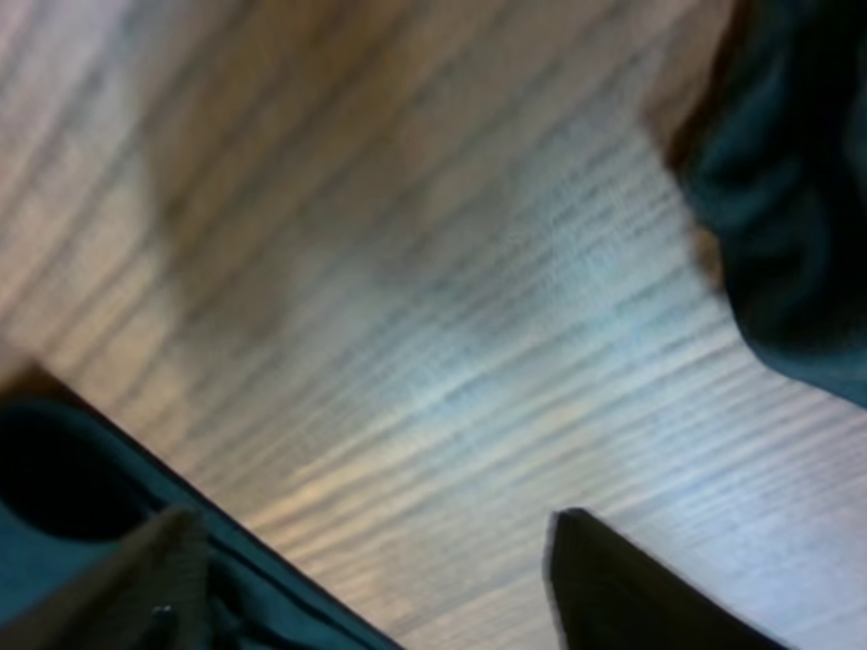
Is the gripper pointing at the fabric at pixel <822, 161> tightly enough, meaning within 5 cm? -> no
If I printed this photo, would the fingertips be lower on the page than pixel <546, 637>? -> no
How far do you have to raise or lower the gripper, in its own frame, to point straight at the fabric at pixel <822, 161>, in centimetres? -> up by 5.6
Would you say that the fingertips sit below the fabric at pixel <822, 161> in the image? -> yes
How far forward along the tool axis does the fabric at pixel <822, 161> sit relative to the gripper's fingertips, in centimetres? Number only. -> 2.1
